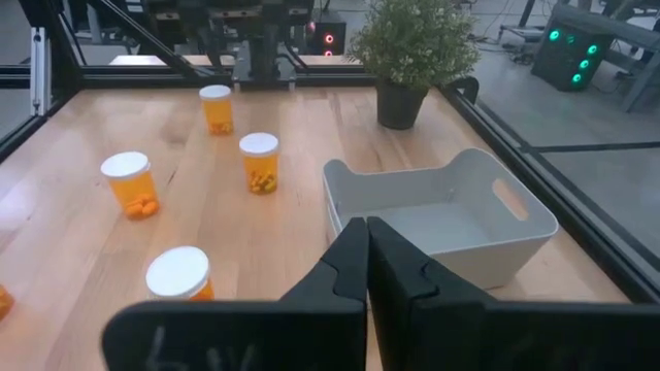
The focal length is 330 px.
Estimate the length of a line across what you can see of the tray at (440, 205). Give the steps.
Physical size ≈ 21.3 cm
Edges: (325, 166), (546, 240)
Apparent size = √((546 − 325)² + (240 − 166)²) = 233 px
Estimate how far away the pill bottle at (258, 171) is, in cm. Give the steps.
Physical size ≈ 7.5 cm
Edges: (258, 133), (258, 194)
Apparent size = 194 − 133 = 61 px
Distance from the camera = focal length × physical size ÷ apparent size = 330 × 7.5 ÷ 61 = 40.6 cm
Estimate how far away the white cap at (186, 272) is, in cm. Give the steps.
Physical size ≈ 4.7 cm
Edges: (146, 272), (208, 272)
Apparent size = 208 − 146 = 62 px
Distance from the camera = focal length × physical size ÷ apparent size = 330 × 4.7 ÷ 62 = 25.0 cm
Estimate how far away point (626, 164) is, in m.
2.375
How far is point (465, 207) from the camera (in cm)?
40.6
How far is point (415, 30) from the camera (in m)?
0.435
